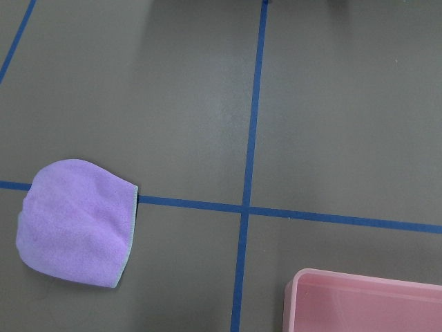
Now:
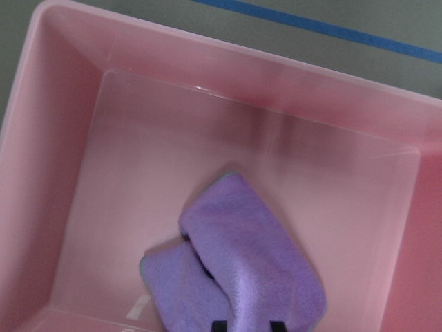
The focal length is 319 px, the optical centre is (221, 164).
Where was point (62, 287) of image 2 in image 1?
out of view
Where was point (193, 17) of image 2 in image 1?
[341, 235]
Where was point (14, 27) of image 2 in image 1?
[216, 259]
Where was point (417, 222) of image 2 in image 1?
out of view
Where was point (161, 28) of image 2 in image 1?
[375, 279]
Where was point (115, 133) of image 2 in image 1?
out of view
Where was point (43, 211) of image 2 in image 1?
out of view
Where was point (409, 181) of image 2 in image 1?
out of view
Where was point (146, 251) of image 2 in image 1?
out of view
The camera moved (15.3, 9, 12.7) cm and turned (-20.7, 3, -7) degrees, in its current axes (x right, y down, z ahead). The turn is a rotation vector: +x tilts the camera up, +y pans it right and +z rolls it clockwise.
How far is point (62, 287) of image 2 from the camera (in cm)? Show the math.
In image 1: out of view, so can't triangulate
Depth ≈ 28.4 cm
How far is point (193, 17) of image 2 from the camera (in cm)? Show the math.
In image 1: (341, 235)
Lens distortion: small
Without the rotation = (341, 235) rotated by (20.7, -3, 7) degrees = (318, 131)
Shift in x = 318 − 193 = 125 px
Pixels from centre = 318 − 221 = 97 px
Depth = (focal length × move right − pixels from centre × move ahead) / shift = (319 × 15.3 − 97 × 12.7) / 125 = (4880.7 − 1231.9) / 125 = 3648.8 / 125 = 29.2 cm
